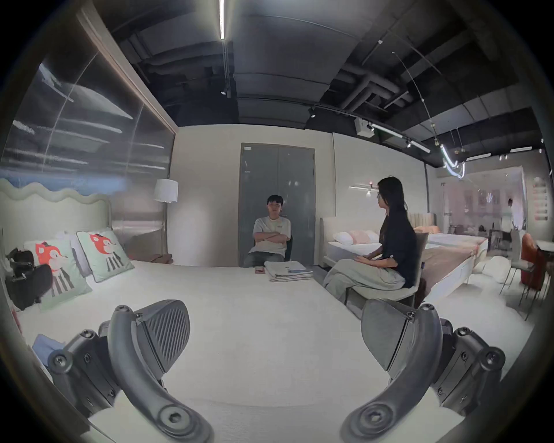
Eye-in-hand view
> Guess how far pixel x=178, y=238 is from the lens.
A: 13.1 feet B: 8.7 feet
B
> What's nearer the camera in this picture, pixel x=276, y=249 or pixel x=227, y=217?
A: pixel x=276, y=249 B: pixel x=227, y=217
A
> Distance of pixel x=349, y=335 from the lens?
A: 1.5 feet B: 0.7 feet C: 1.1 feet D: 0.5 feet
A
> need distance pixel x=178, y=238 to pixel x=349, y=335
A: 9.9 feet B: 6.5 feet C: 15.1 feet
A
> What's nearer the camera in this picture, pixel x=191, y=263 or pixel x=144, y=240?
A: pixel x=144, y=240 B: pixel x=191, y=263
A
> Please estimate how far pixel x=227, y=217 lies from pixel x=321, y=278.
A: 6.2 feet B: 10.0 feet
A
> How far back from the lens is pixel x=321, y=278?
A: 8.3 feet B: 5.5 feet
A
